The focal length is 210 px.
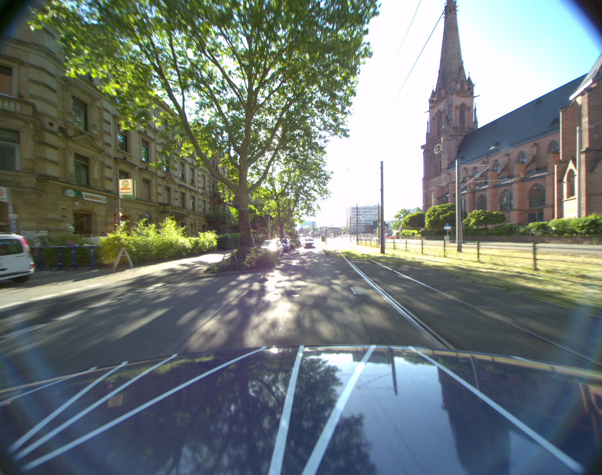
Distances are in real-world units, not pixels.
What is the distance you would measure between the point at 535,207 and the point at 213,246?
189 feet

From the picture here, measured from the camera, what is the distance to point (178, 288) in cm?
689

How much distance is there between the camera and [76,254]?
35.9 feet

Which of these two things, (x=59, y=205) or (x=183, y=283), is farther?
(x=59, y=205)

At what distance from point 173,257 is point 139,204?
28.5ft

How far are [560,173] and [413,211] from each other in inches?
1034

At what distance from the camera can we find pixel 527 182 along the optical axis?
137 ft

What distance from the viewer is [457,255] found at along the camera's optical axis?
10287 millimetres

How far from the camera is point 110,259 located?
10733 millimetres

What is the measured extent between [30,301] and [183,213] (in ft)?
68.0

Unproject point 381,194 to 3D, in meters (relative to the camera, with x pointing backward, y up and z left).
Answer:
(-17.23, 3.72, -6.44)

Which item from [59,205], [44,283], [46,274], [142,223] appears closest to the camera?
[44,283]

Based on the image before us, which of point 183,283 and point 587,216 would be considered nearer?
point 183,283

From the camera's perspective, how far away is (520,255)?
33.0 feet

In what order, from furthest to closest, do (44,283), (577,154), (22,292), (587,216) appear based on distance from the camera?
(577,154), (587,216), (44,283), (22,292)

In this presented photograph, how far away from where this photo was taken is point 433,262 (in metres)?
8.24

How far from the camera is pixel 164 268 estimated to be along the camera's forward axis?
1116 cm

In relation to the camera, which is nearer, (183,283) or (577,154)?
(183,283)

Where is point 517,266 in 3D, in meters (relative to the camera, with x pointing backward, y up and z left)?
(-6.89, -0.86, -7.02)

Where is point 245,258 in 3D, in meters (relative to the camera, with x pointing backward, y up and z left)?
(-10.39, -0.93, 2.80)

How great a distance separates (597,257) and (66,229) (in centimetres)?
2795

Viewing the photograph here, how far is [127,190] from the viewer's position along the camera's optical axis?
11657 mm

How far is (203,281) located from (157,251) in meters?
7.91
